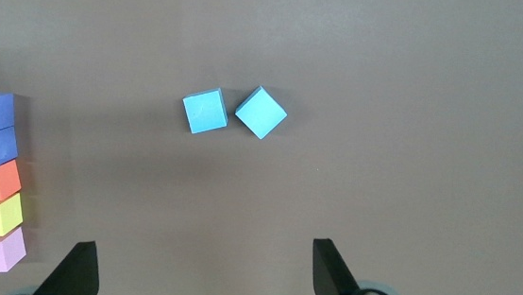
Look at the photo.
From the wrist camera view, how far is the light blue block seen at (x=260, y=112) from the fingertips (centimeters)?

It's 44.3cm.

